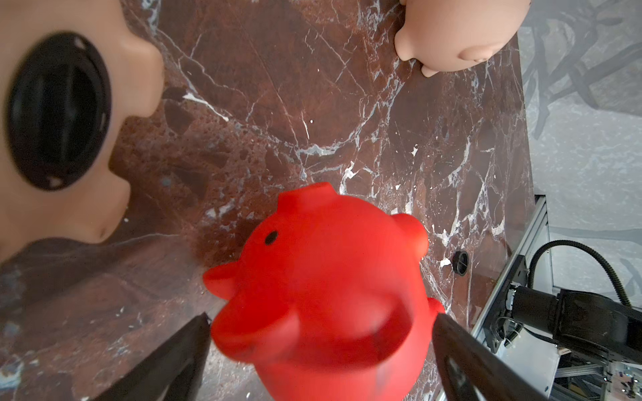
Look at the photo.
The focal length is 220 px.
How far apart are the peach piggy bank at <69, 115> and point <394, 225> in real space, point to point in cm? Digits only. 12.6
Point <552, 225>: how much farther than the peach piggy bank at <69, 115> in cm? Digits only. 54.0
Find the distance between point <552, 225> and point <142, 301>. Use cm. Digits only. 87.9
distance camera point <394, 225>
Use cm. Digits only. 11.0
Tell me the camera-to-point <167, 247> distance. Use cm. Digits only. 13.3
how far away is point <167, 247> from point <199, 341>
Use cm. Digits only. 6.7
